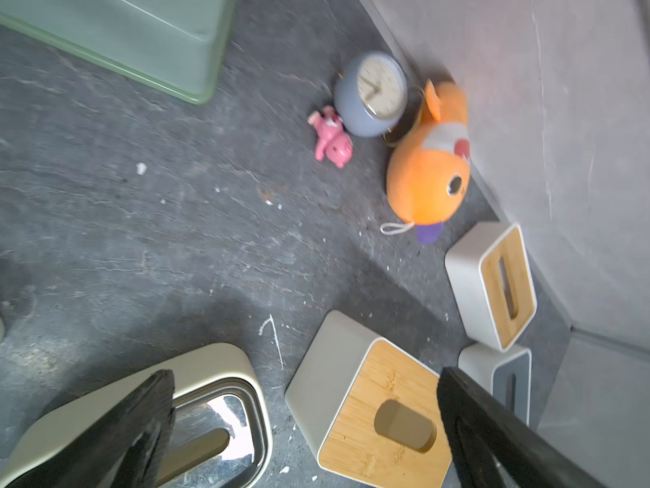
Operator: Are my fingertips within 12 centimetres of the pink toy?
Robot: no
